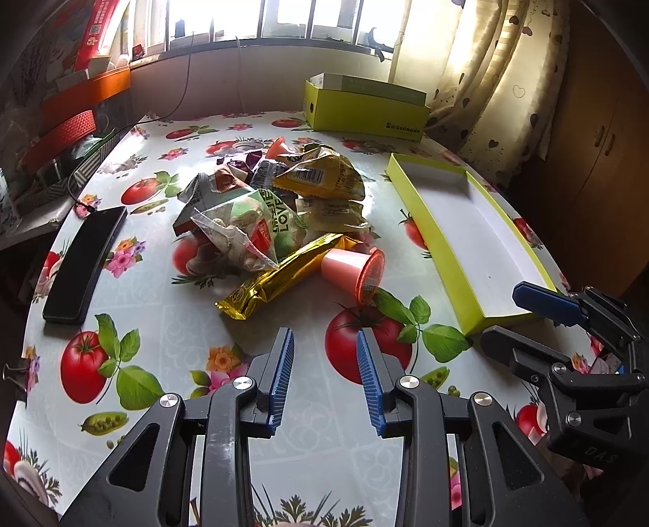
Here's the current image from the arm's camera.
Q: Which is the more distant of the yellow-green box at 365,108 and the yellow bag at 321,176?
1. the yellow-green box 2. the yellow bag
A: 1.
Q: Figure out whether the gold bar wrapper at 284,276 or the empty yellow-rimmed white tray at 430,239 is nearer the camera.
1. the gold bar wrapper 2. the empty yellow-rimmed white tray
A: 1.
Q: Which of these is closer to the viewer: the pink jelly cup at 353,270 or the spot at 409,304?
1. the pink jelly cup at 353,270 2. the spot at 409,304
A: 1.
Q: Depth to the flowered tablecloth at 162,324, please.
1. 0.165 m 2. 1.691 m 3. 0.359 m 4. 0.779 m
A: 1.
